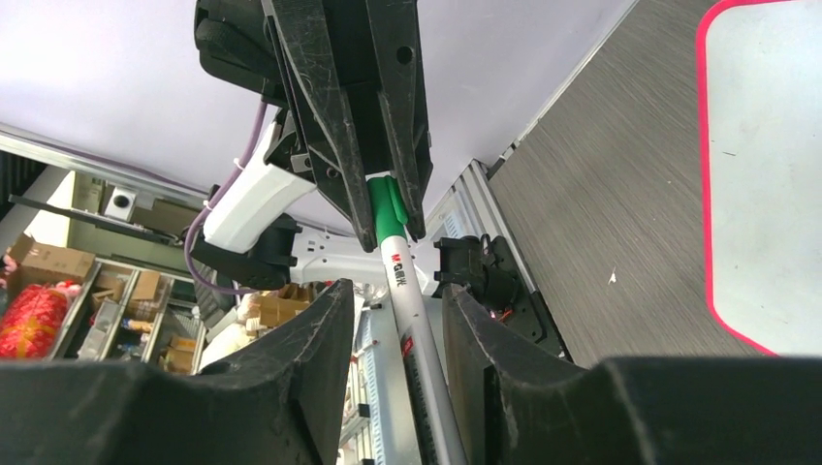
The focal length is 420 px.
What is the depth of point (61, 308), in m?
3.607
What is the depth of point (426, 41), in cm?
67.1
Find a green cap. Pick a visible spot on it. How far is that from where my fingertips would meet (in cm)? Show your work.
Where the fingertips would meet: at (397, 288), depth ~ 14.9 cm
Green cap: at (386, 201), depth ~ 17.2 cm
Forward = object depth - fingertip depth = 17.2 - 14.9 = 2.3 cm
Right of the fingertips ~ -0.5 cm
Down from the fingertips ~ -3.3 cm
Total distance = sqrt(forward**2 + right**2 + down**2) = sqrt(2.3**2 + (-0.5)**2 + (-3.3)**2) = 4.1 cm
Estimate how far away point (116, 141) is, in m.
0.725
